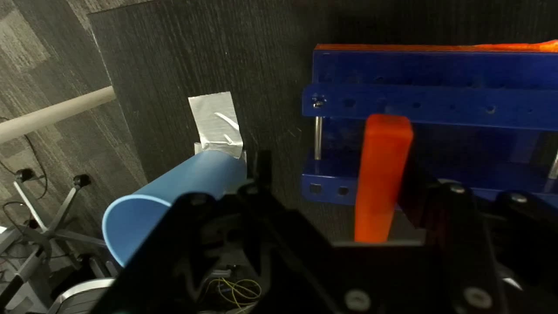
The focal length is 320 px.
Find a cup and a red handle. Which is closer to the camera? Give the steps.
Cup: at (209, 174), depth ≈ 28.1 cm
Red handle: at (383, 174), depth ≈ 15.4 cm
Compare the depths: 15.4 < 28.1
Closer: red handle
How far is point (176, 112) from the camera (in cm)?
34.6
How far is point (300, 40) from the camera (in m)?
0.283
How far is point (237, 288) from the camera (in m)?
1.893
